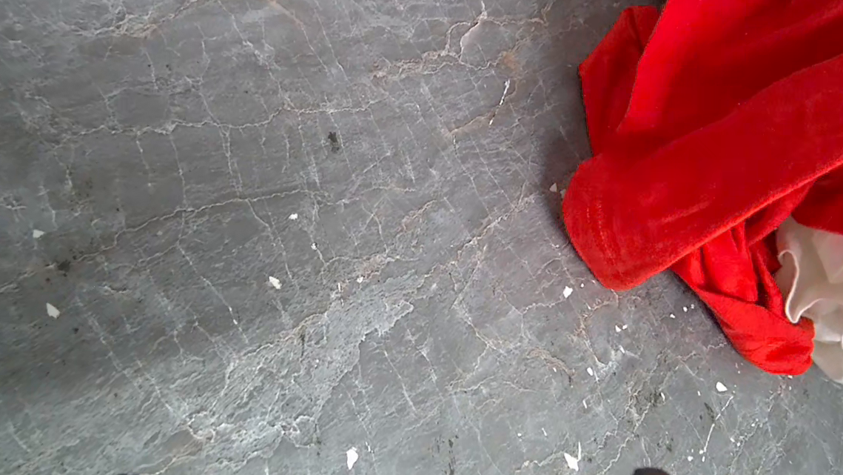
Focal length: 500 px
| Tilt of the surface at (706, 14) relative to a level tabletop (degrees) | 56 |
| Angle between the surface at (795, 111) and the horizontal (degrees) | 73 |
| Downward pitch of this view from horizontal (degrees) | 56 |
